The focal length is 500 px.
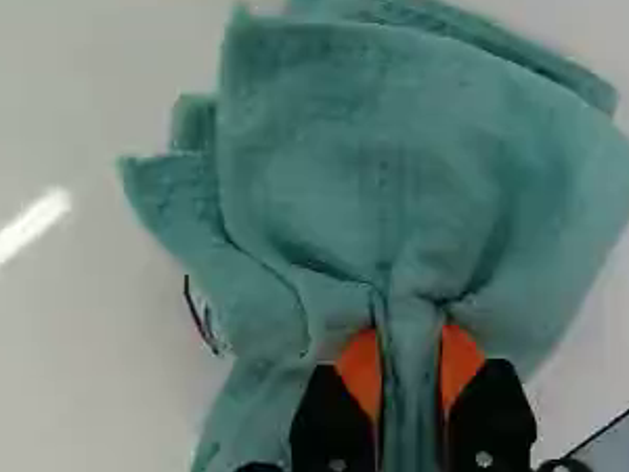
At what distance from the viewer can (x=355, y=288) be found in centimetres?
16.9

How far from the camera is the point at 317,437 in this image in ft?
0.41

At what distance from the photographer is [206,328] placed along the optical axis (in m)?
0.23

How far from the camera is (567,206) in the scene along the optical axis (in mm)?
160

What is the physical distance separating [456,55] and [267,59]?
0.07 metres

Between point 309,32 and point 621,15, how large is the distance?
123 mm

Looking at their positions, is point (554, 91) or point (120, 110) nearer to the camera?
point (554, 91)

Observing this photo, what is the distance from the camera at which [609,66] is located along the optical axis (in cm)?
18.5

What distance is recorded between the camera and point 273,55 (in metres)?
0.19

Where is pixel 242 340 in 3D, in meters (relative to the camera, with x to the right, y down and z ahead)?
(-0.025, 0.038, 0.187)

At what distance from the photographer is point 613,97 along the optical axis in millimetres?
182

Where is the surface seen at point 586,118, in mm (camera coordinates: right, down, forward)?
(93, -41, 161)

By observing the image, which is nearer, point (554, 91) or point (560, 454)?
point (554, 91)

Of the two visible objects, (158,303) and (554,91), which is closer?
(554,91)

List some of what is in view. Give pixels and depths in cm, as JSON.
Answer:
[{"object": "teal-green cloth towel", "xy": [395, 170], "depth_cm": 17.3}]

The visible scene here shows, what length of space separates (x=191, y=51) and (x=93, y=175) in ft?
0.22

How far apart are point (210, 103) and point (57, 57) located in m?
0.07

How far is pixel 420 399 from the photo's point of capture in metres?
0.15
